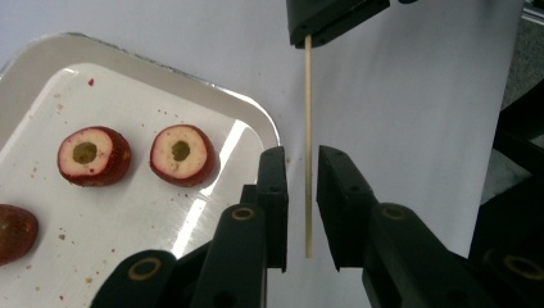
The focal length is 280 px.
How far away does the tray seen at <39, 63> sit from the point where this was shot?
~15.2 cm
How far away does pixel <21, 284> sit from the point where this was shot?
~13.5 cm
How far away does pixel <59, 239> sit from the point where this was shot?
~14.0 cm
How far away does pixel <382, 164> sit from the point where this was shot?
~15.7 cm
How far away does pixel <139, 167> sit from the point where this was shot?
~15.0 cm
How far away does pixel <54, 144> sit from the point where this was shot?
~15.1 cm
